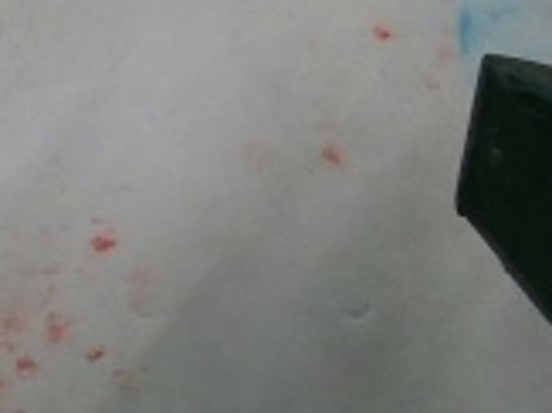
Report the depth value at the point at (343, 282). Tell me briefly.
Estimated at 12.8 centimeters.

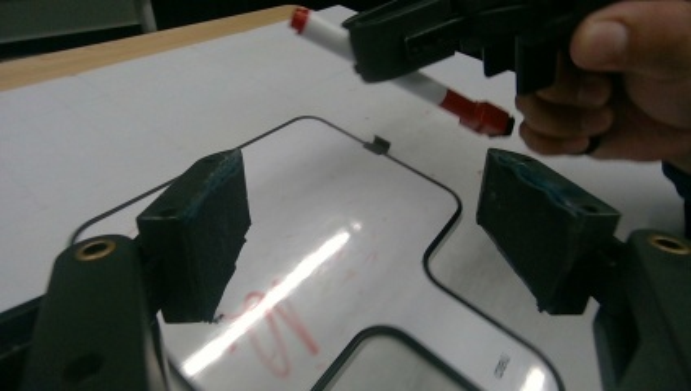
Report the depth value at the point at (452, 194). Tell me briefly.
Estimated at 26.2 centimeters.

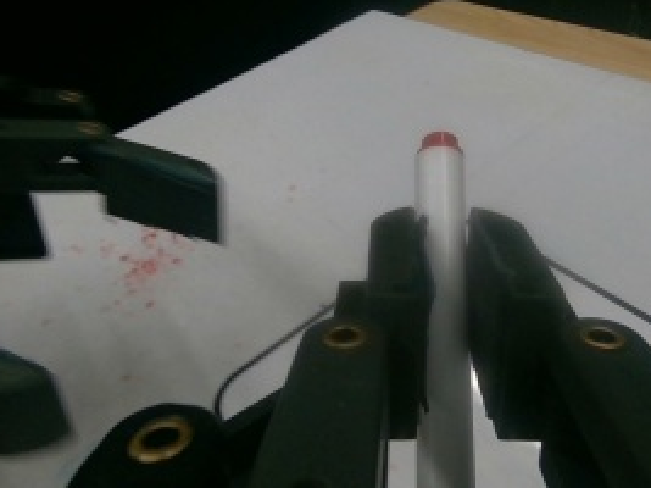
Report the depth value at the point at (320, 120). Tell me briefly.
Estimated at 39.9 centimeters.

